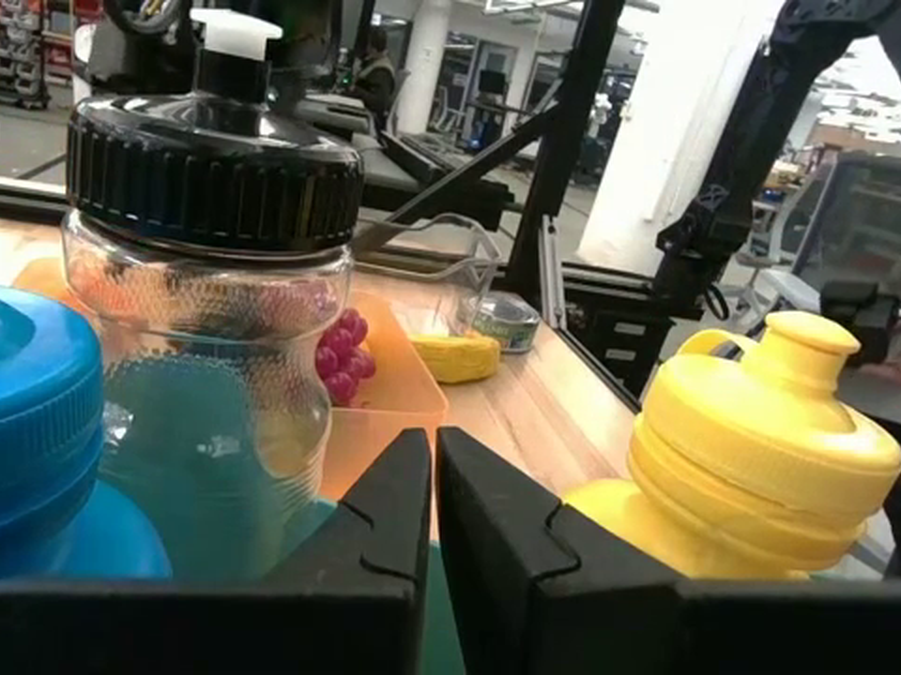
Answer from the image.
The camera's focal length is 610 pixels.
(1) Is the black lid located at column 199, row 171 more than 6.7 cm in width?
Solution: No.
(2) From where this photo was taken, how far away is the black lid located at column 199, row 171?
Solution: 4.6 in.
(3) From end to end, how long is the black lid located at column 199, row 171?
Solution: 2.4 in.
